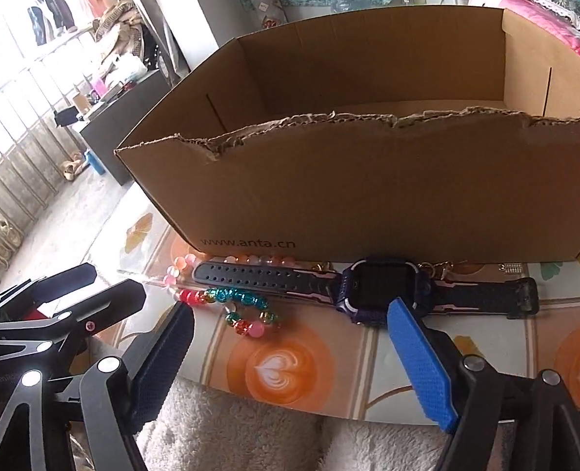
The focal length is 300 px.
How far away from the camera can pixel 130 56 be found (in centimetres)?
143.3

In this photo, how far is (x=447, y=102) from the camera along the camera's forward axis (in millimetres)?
283

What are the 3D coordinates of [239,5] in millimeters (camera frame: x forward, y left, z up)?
(1659, 361, 1639)

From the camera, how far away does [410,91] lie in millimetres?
303

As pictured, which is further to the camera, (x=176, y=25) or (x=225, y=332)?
(x=176, y=25)

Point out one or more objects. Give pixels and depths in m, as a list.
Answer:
- watch [381, 290]: 0.166 m
- cardboard box [389, 187]: 0.132 m

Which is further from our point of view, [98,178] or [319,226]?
[98,178]

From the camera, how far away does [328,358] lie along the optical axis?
164 millimetres

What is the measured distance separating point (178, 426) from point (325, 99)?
1.216ft

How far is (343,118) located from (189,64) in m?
2.073

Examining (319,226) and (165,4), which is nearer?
(319,226)

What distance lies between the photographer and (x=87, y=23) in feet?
5.095

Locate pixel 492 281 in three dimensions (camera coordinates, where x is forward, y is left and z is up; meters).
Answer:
(0.157, -0.128, -0.030)

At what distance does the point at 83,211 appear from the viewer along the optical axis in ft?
4.777

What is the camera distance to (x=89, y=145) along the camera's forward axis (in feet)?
4.094

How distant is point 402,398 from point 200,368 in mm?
129

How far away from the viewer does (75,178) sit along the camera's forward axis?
1874 millimetres

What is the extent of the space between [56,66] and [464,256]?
2.926 meters
